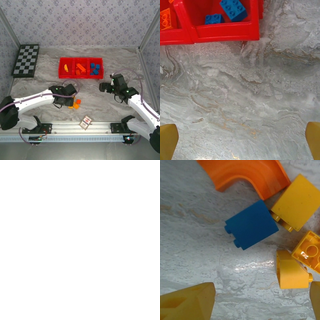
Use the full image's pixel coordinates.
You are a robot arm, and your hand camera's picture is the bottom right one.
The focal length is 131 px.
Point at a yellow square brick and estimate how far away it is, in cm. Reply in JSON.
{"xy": [298, 201], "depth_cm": 11.2}
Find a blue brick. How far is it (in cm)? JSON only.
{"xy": [252, 224], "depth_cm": 11.6}
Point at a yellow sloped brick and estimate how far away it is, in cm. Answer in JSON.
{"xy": [291, 270], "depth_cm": 12.6}
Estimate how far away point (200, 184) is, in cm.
13.9
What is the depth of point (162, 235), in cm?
15.1
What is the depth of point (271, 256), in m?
0.156
